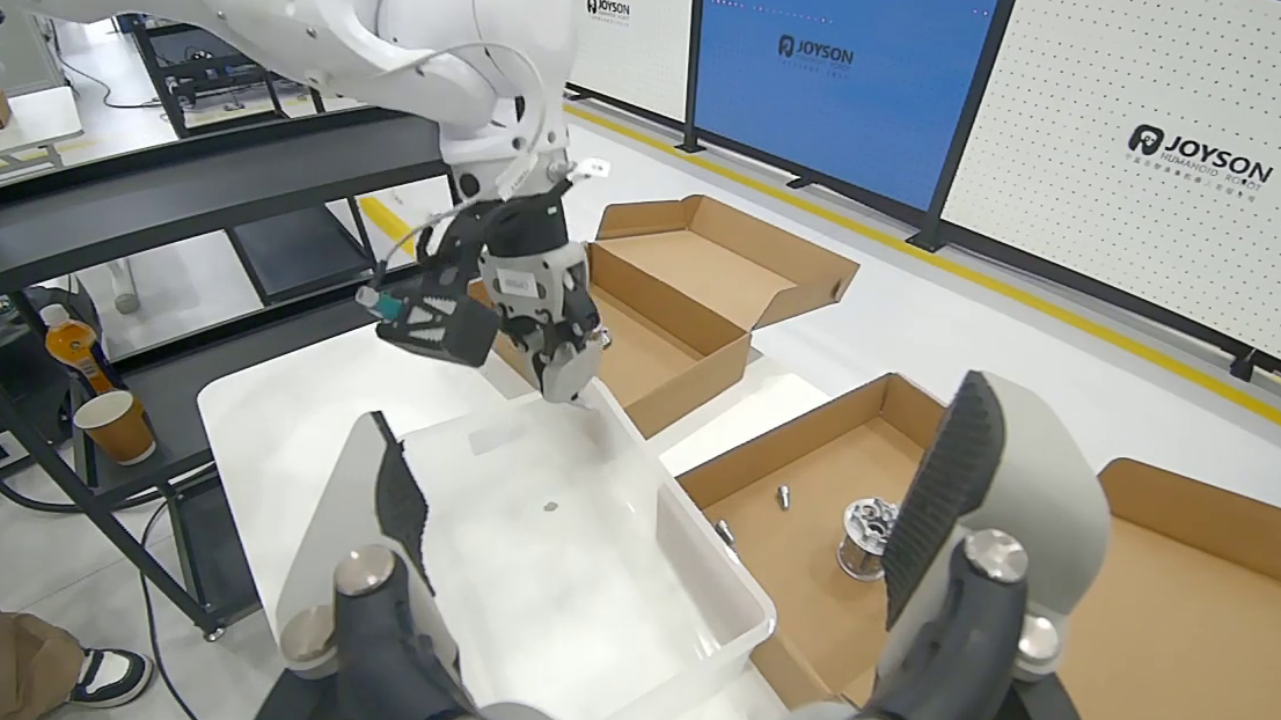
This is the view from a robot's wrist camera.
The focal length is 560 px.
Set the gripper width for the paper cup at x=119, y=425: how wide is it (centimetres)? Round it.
11 centimetres

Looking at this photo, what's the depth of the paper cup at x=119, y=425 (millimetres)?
725 millimetres

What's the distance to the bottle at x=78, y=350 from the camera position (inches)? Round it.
29 inches

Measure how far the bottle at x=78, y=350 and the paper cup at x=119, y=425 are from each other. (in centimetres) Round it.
13 centimetres

